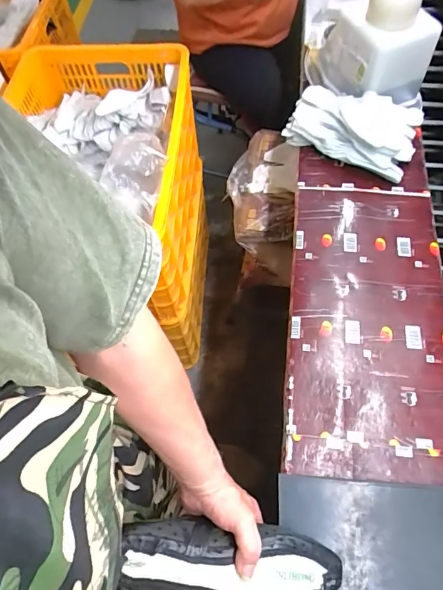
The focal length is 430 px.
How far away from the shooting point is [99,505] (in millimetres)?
276

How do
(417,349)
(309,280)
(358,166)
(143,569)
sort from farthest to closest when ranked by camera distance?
(358,166) → (309,280) → (417,349) → (143,569)

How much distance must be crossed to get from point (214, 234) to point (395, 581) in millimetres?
1433

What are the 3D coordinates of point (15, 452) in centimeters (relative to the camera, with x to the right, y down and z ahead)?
(-9.0, 6.9, 18.6)

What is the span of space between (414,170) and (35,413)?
0.858 metres

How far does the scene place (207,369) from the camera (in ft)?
4.822

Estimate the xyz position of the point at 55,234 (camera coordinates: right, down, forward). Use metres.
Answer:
(-0.101, -0.037, 0.259)

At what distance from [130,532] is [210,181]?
1512 millimetres

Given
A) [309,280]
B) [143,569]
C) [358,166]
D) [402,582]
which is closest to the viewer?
[143,569]

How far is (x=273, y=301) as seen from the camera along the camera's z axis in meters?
1.381

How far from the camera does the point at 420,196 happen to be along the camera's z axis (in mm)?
827

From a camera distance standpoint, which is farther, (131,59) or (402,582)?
(131,59)

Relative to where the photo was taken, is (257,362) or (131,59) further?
(257,362)

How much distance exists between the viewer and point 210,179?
1771 mm

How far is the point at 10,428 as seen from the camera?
18.1cm

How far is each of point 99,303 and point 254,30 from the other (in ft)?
4.217

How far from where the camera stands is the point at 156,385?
0.416 m

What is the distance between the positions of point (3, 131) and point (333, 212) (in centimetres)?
66.7

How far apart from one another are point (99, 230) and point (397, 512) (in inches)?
19.78

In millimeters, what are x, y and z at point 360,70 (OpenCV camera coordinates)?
(285, -463, 878)

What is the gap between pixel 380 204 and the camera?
818 millimetres

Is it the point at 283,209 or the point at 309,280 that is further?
the point at 283,209

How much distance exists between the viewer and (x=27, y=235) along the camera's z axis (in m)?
0.235
